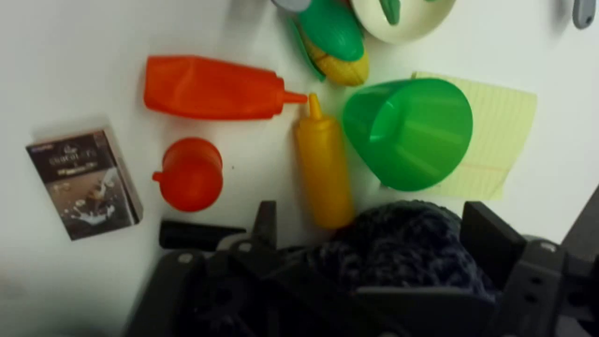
**Question:** Need depth of the point at x=540, y=36 from the camera.
**Answer:** approx. 316 millimetres

**Question:** How far is the point at x=180, y=143 from where the picture was taken?
**Answer:** approx. 252 millimetres

**Question:** Which is farther out, the point at x=225, y=54 or the point at x=528, y=90?
**Answer:** the point at x=528, y=90

**Question:** Depth reading at the point at x=551, y=189?
**Answer:** approx. 378 millimetres

**Question:** quick q: the point at x=484, y=58 under 760 millimetres from the cam?
**Answer:** yes

**Question:** What's the distance between the point at x=551, y=189 and the point at x=225, y=54?
**Answer:** approx. 369 millimetres

**Question:** How far apart are the point at x=547, y=55 and the point at x=528, y=90 in real space, point to point?
**Answer:** approx. 35 millimetres

